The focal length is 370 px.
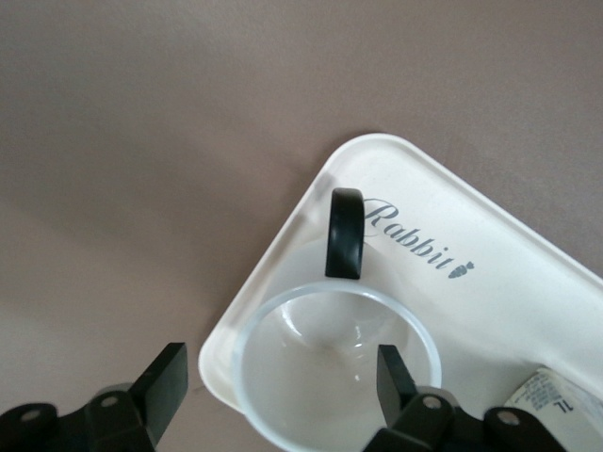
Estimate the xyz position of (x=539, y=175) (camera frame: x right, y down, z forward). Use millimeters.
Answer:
(140, -32, 216)

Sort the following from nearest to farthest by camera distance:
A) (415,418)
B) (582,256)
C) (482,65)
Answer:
(415,418) → (482,65) → (582,256)

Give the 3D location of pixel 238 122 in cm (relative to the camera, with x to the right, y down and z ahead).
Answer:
(-4.0, -6.6, 22.3)

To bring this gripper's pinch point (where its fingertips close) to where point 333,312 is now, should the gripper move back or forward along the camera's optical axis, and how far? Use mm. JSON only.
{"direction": "forward", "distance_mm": 80}

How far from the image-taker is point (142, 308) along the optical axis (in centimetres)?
26.4

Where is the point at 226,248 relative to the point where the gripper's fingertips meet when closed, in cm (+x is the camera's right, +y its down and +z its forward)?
(-4.2, -5.0, 8.1)

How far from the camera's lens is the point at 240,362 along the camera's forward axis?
16.6 cm

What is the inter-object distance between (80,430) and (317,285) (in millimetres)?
91

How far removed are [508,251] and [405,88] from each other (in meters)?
0.12

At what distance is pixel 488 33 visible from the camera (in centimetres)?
19.9

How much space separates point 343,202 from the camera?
16.5 centimetres

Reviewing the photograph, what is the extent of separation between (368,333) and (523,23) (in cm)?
20.4

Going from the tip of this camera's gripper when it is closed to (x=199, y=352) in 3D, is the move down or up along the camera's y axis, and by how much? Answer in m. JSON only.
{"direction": "down", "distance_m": 0.029}

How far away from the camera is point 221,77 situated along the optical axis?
21.7cm

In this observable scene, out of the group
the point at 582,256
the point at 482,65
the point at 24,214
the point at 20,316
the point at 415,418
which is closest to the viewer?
the point at 415,418

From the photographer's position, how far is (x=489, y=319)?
239mm

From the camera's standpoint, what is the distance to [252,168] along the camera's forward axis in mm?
230

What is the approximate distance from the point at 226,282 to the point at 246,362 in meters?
0.09

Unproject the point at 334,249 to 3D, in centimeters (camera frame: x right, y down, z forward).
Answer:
(1.3, 0.8, 16.0)

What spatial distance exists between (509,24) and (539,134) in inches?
2.47

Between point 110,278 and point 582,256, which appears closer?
point 582,256

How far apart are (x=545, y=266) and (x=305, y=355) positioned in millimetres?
162

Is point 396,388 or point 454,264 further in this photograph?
point 454,264

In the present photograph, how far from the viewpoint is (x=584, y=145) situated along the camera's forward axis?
0.688ft

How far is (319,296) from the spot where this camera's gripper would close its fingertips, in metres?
0.08

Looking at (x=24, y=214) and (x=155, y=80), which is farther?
(x=24, y=214)

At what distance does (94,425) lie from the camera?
0.317ft
